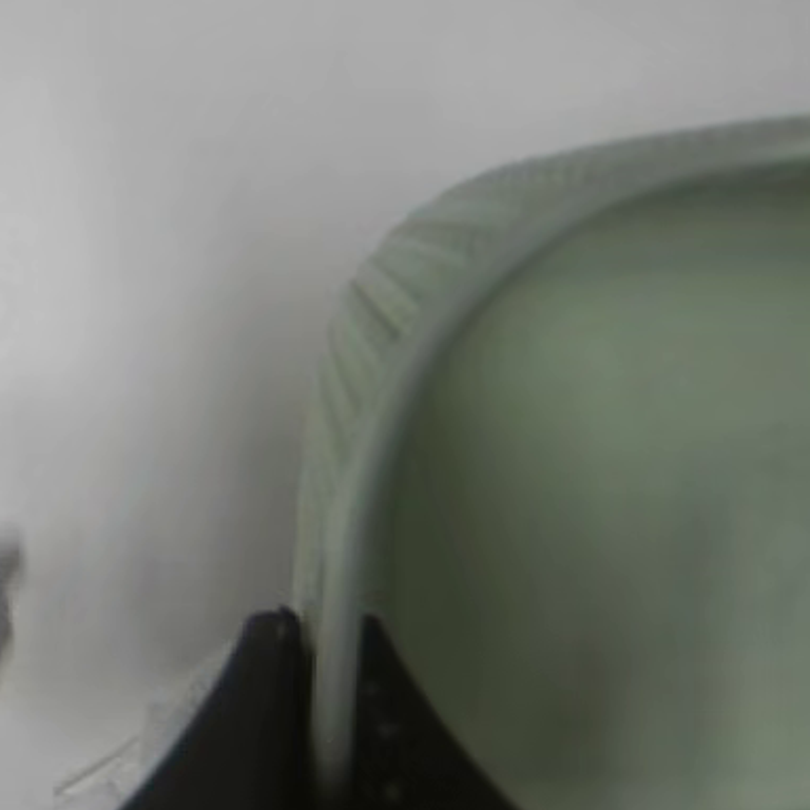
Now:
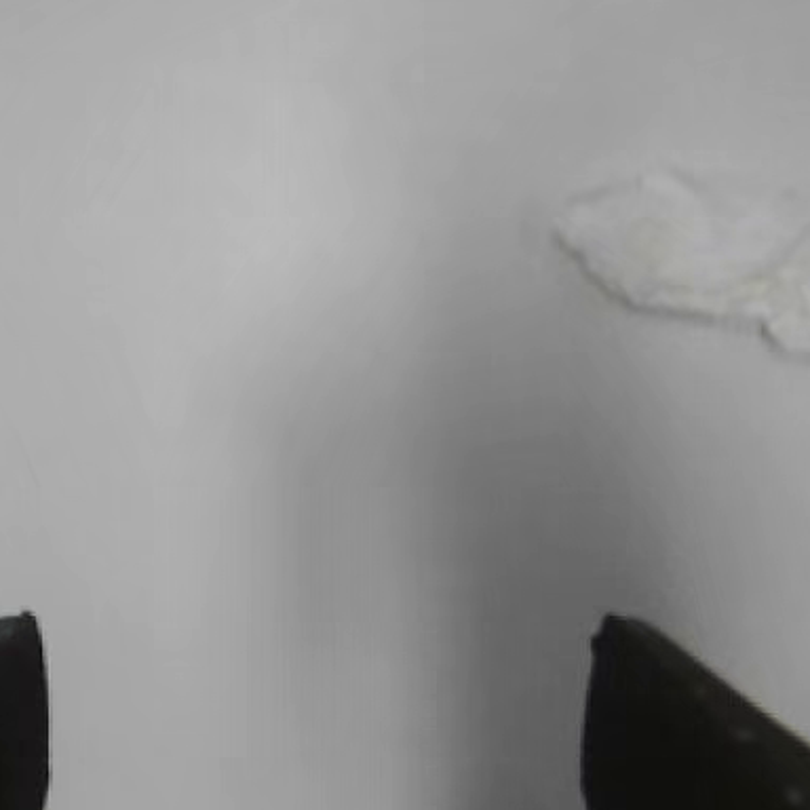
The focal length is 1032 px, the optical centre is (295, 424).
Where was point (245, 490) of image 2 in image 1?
out of view
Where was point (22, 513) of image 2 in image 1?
out of view
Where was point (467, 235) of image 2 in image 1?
out of view
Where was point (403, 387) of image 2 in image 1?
out of view
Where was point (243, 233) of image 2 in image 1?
out of view
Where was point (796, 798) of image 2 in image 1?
on the gripper
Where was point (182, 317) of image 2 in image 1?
out of view
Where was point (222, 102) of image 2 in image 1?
out of view
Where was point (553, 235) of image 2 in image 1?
out of view
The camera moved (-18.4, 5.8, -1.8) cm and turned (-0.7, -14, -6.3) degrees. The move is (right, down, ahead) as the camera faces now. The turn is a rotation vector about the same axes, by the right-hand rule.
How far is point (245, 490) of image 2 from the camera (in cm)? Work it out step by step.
In image 1: out of view, so can't triangulate
Depth ≈ 30.7 cm
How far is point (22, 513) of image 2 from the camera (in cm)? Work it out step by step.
In image 1: out of view, so can't triangulate
Depth ≈ 31.5 cm
